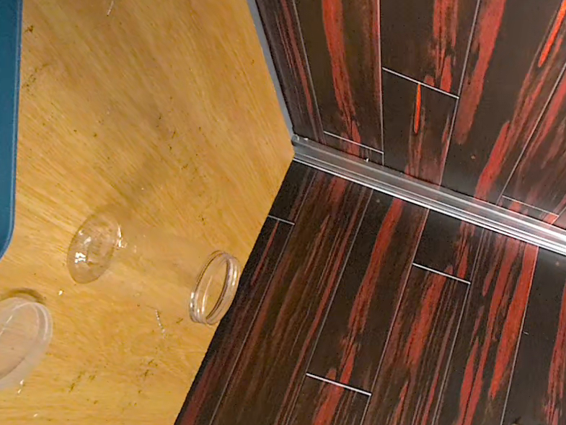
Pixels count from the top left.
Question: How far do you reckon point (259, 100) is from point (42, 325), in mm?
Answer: 371 mm

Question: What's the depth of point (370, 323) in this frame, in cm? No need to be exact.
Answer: 83 cm

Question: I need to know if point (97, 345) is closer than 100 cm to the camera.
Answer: yes

